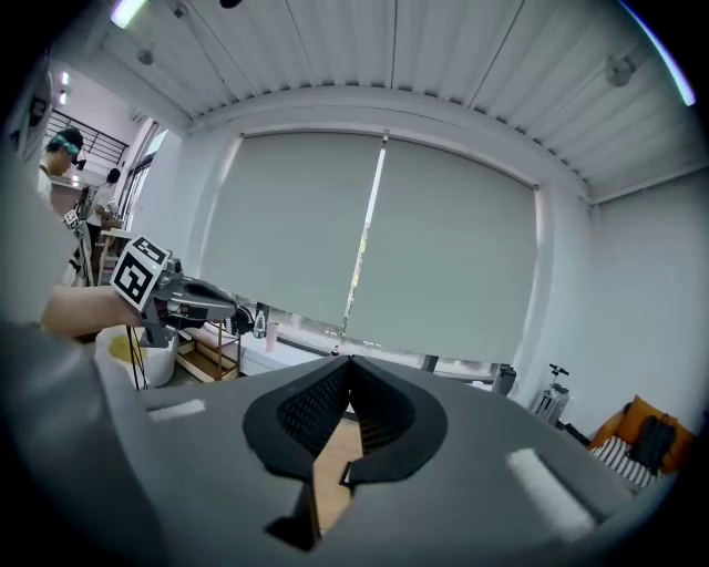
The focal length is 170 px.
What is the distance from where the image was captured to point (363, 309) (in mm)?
1362

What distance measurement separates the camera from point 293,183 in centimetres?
141.8

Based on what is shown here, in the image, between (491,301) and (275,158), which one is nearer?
(491,301)

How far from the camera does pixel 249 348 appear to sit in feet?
4.140

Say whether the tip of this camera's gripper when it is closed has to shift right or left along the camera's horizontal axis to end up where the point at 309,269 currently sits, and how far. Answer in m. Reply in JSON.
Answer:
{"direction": "left", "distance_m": 0.377}

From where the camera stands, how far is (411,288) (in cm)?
132.5

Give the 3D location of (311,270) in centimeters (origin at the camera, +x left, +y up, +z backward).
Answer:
(36.3, 6.0, -140.3)

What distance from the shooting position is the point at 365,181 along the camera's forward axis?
4.446 ft

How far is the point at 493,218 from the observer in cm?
124.8

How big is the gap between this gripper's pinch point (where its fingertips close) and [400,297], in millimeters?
1289

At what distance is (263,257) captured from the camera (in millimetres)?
1450

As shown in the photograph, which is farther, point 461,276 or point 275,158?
point 275,158

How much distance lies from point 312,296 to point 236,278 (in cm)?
84.8

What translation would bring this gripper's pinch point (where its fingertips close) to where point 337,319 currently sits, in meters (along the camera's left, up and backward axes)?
(0.137, -0.299, -1.277)

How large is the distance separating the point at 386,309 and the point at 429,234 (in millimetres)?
724

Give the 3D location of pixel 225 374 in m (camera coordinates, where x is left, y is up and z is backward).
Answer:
(1.083, -0.817, -1.085)

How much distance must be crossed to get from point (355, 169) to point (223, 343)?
71.97 inches

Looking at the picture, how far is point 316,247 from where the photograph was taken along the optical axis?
1.398 metres

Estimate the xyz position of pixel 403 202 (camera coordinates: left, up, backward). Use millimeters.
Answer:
(-420, 645, -1327)

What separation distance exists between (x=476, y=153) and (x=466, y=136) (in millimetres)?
202

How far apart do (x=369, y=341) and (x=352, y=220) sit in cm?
102.8

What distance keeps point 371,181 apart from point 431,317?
50.37 inches

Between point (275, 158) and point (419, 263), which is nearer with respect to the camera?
point (419, 263)

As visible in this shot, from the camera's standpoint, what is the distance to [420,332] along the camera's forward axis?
4.316ft

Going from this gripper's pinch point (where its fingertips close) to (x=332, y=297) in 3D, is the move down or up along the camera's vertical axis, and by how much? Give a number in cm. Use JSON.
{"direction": "down", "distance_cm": 11.1}
